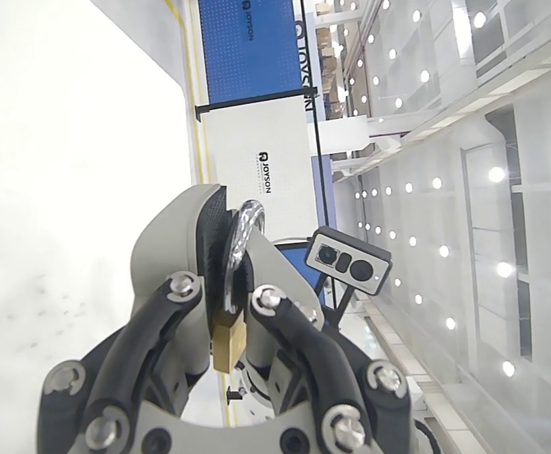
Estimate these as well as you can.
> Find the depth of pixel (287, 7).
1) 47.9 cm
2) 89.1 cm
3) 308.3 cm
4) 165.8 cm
3
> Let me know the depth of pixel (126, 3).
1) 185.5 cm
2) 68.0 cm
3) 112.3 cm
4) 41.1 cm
1
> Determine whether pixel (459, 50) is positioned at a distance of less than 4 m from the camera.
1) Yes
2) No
2
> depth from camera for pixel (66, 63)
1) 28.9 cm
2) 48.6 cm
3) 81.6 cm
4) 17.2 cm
1
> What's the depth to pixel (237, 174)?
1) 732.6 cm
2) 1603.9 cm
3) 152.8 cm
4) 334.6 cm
4
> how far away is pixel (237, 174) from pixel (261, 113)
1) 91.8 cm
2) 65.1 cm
2
